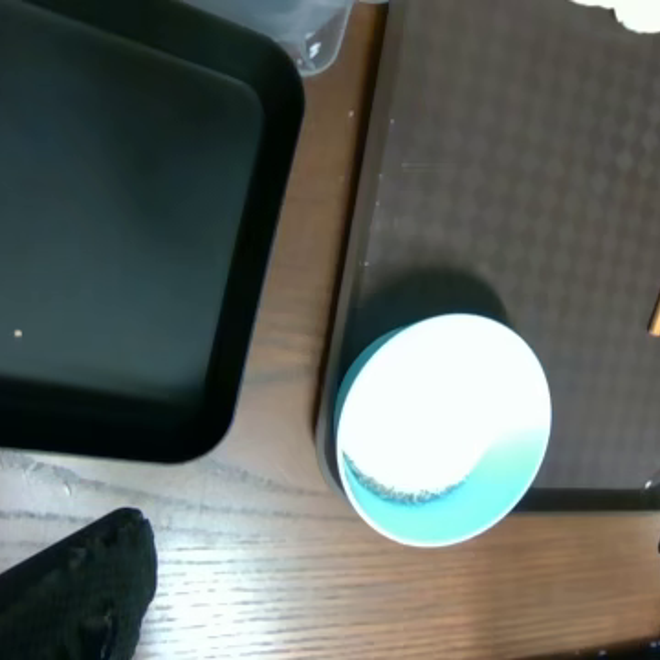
In this photo, the way the white bowl at pixel (442, 406) must go, left or right, to reach the black tray at pixel (547, 112) is right.
The way the black tray at pixel (547, 112) must go, vertically in the frame, to land at the white bowl at pixel (442, 406) is down.
